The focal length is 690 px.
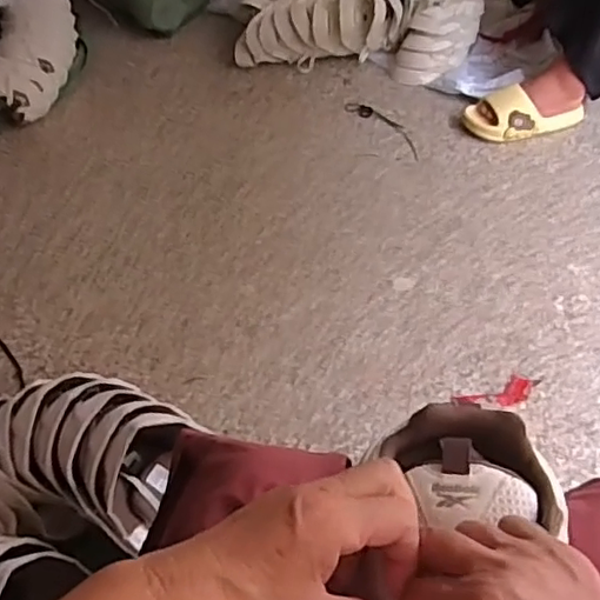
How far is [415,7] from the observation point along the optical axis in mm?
1494

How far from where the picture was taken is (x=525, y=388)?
0.970m

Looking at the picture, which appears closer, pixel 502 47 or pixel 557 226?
pixel 557 226

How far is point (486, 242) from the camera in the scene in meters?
1.160

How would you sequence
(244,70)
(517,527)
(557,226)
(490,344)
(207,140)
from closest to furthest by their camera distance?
(517,527), (490,344), (557,226), (207,140), (244,70)

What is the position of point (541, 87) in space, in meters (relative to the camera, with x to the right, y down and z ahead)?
(0.487, -0.428, 1.363)

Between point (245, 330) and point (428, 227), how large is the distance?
377 mm

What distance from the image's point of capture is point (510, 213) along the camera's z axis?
1.218m

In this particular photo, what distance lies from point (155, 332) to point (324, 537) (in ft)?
2.578

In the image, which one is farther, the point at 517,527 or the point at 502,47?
the point at 502,47

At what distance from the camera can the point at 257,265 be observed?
1149 mm

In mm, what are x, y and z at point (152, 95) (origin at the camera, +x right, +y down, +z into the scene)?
(-319, -442, 1486)

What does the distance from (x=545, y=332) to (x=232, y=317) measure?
18.89 inches

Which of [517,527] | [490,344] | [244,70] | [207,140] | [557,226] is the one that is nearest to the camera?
[517,527]

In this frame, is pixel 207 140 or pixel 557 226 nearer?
pixel 557 226

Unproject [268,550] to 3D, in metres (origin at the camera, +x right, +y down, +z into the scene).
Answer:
(-0.014, 0.110, 0.305)

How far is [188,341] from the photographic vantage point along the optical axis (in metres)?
1.047

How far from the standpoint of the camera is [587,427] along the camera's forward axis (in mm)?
926

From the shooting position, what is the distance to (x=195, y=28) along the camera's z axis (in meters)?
1.679

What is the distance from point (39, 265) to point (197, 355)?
339mm

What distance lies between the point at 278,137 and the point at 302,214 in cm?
23.4

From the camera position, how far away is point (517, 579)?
28.7 centimetres

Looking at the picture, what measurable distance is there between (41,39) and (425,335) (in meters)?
1.103
